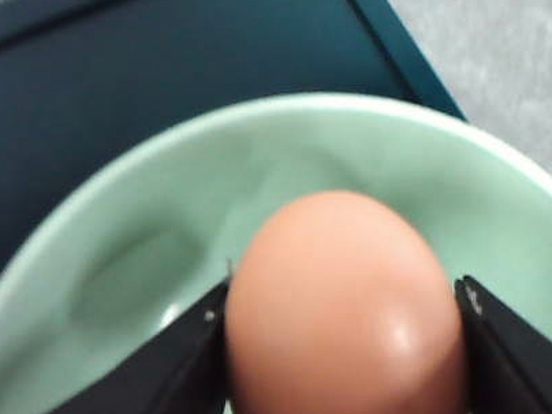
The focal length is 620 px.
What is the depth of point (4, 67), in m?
0.182
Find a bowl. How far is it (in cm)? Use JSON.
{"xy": [153, 230], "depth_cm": 14.8}
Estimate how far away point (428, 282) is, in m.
0.105
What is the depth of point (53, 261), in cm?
12.1
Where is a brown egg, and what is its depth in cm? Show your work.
Location: (345, 332)
Edges: (226, 334), (461, 334)
Size in the image = 461 − 226 = 235 px
Actual size ≈ 4.0 cm
Distance = focal length × actual size ÷ size in the image = 620 × 4.0 ÷ 235 = 10.6 cm
